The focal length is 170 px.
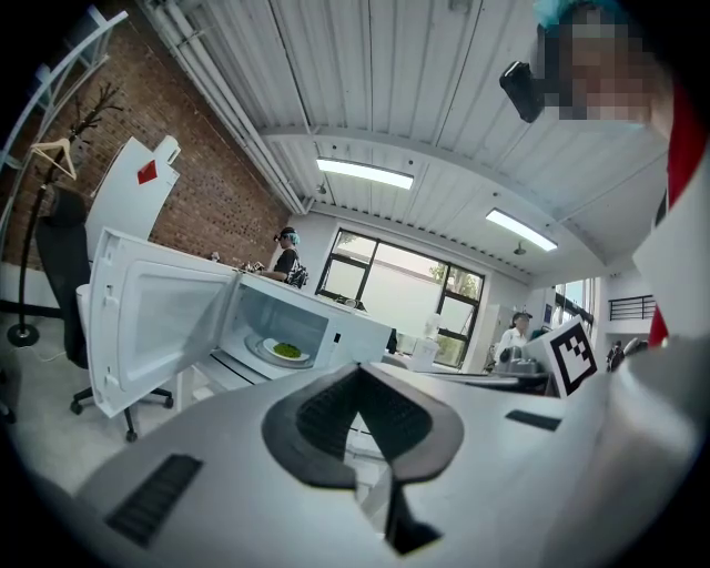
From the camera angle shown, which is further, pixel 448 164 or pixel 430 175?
pixel 430 175

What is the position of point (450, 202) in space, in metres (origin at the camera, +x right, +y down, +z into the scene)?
(1.344, -1.133, 2.072)

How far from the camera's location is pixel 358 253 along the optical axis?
3.293 metres

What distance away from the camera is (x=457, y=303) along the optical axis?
10.034 feet

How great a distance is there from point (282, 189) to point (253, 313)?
259.4 centimetres

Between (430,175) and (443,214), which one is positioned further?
(443,214)

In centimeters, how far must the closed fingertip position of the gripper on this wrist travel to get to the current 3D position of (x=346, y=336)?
24.4

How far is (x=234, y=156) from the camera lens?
1.568m

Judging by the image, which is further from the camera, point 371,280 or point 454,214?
point 371,280

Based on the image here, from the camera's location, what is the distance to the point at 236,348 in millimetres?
368

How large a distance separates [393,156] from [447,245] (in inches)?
77.17

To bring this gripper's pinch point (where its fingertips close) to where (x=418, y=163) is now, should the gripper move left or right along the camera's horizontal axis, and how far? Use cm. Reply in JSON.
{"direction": "right", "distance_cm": 72.0}

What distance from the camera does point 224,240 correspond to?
6.256 ft

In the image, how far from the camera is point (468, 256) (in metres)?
2.874

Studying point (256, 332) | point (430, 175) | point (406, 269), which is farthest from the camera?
point (406, 269)

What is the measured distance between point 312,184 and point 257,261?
5.449ft

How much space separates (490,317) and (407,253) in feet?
6.561

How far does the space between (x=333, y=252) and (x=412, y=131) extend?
2.444 meters

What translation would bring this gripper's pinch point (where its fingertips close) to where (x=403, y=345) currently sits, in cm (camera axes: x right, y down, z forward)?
(84.8, 112.4, 279.4)

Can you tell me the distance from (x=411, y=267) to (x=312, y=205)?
234.3 centimetres

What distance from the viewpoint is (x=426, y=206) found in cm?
237.5

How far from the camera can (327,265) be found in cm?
325.3

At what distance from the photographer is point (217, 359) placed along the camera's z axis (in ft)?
1.103

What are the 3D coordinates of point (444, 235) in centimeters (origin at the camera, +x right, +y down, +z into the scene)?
(166.9, -87.8, 291.9)

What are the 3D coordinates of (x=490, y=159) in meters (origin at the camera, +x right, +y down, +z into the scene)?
(1.352, -1.238, 1.182)

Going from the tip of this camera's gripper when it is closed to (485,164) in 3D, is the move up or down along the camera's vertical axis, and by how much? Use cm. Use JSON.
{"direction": "up", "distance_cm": 128.0}

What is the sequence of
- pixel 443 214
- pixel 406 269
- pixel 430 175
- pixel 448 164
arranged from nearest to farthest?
pixel 448 164
pixel 430 175
pixel 443 214
pixel 406 269
